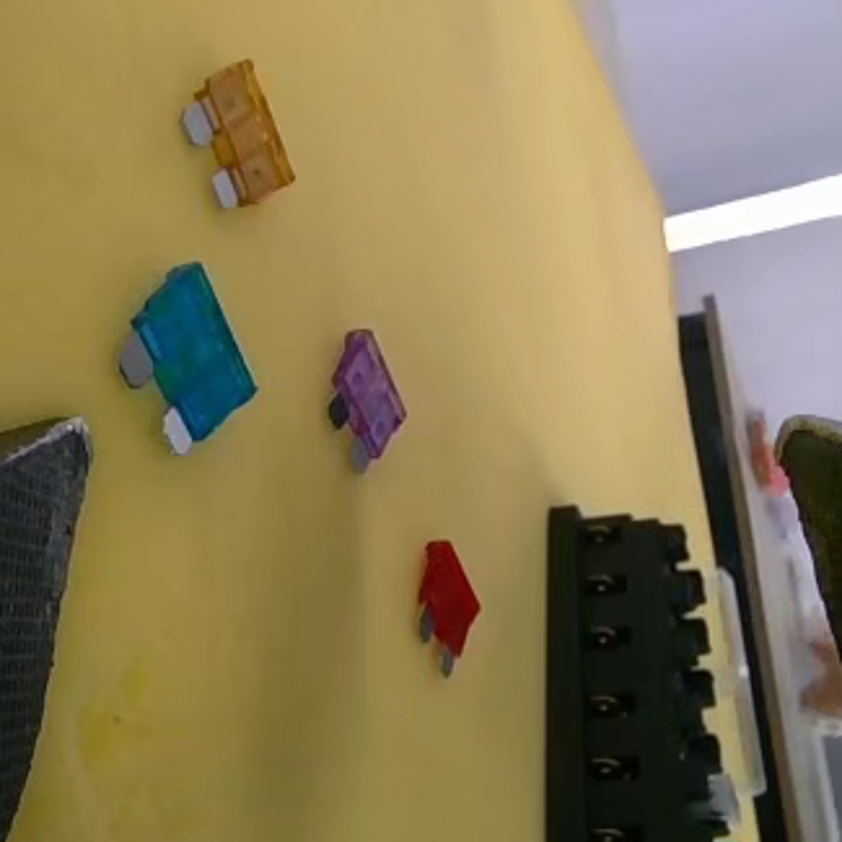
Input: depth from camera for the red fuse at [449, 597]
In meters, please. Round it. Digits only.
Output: 0.19
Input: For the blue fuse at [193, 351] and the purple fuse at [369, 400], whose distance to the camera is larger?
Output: purple fuse
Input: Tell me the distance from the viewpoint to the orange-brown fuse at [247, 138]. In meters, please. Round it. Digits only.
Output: 0.14
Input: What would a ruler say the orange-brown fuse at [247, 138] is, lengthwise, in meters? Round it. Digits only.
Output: 0.02
